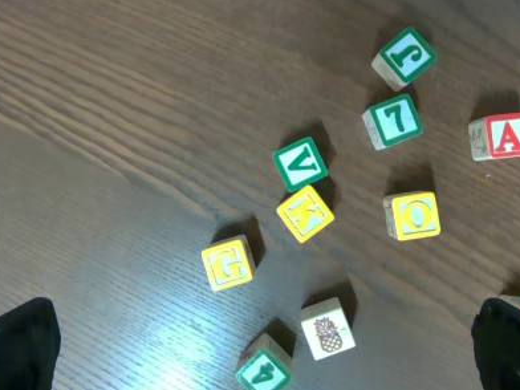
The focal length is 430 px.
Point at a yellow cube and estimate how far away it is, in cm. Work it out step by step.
Pixel: (307, 216)
Endpoints: (292, 196), (318, 231)
Apparent span = √((318 - 292)² + (231 - 196)²) = 44 px
Physical span ≈ 3.0 cm
Distance from the camera = focal length × physical span / apparent span = 430 × 3.0 / 44 = 29.3 cm
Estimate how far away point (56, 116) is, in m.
0.34
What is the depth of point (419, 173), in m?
0.33
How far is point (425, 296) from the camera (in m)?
0.32
